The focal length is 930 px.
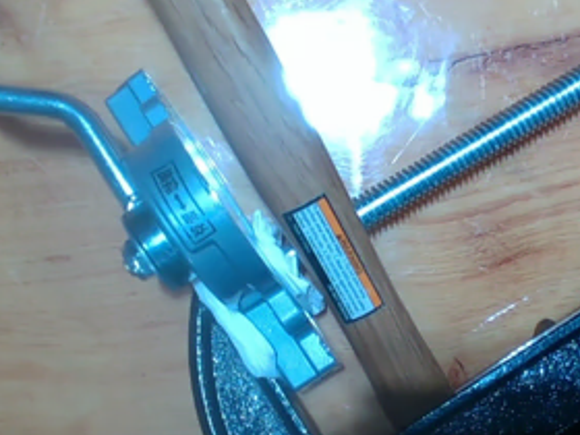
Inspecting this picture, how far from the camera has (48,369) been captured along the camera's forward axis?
436 mm

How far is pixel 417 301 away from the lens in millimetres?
424

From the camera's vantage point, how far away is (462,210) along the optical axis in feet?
1.38

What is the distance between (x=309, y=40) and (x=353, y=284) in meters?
0.12

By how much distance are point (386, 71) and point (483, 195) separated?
2.83 inches

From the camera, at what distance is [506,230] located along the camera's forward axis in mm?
421

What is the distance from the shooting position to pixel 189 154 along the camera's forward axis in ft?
1.09

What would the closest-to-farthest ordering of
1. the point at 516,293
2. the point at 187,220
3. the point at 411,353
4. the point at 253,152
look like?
the point at 187,220 < the point at 253,152 < the point at 411,353 < the point at 516,293

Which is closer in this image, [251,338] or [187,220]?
[187,220]

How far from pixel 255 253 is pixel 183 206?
3.2cm

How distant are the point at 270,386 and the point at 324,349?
2.8cm

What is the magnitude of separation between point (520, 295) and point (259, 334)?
0.423ft

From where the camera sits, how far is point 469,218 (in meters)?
0.42

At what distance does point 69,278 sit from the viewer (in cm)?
43.5

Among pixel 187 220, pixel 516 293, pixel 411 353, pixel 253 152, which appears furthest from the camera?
pixel 516 293

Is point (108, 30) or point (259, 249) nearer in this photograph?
point (259, 249)

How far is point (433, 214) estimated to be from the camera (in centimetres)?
42.3

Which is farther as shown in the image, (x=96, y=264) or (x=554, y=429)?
(x=96, y=264)

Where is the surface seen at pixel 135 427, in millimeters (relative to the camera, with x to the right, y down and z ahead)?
(-70, 96, 433)

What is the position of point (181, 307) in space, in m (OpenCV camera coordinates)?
(-0.050, 0.041, 0.431)

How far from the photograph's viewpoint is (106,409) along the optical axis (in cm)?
43.4

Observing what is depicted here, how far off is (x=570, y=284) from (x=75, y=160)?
0.23 meters

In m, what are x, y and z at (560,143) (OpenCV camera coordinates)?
(0.122, -0.033, 0.418)
